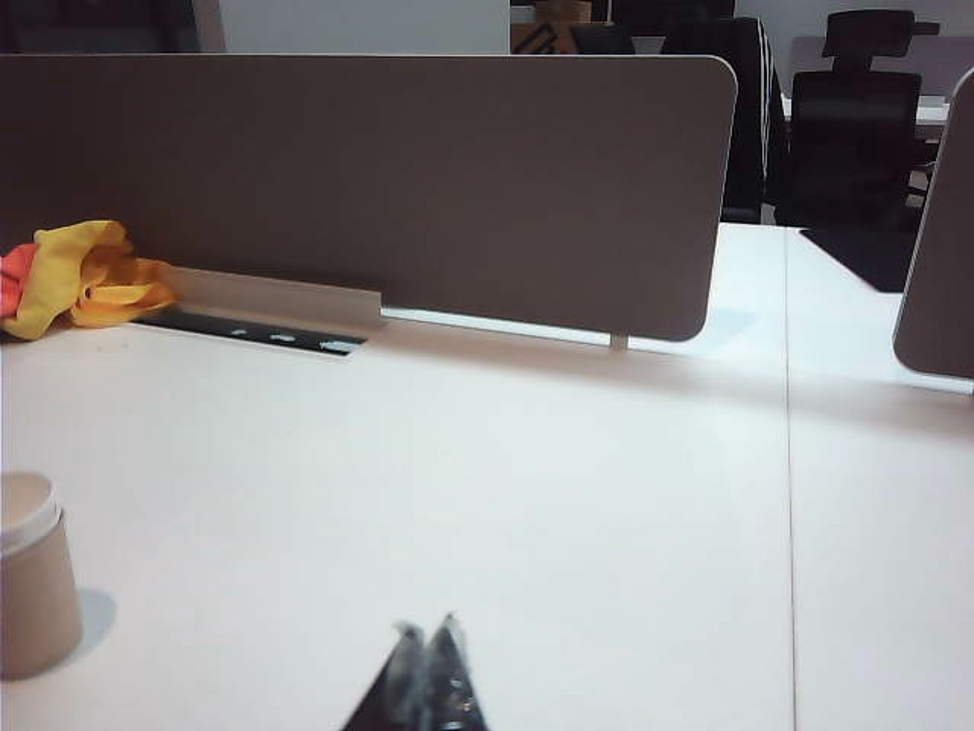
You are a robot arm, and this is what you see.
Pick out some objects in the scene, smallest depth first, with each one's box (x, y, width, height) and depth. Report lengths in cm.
brown paper cup: [0, 474, 82, 205]; 42.2 cm
dark desk divider panel: [0, 55, 735, 285]; 80.3 cm
red cloth: [0, 244, 37, 73]; 94.5 cm
yellow cloth: [0, 221, 175, 119]; 98.3 cm
black desk mat: [801, 228, 115, 64]; 120.6 cm
black office chair: [569, 24, 67, 31]; 183.9 cm
black office chair: [662, 18, 125, 206]; 258.2 cm
black office chair: [776, 72, 145, 158]; 267.1 cm
dark desk divider panel: [782, 35, 192, 61]; 311.1 cm

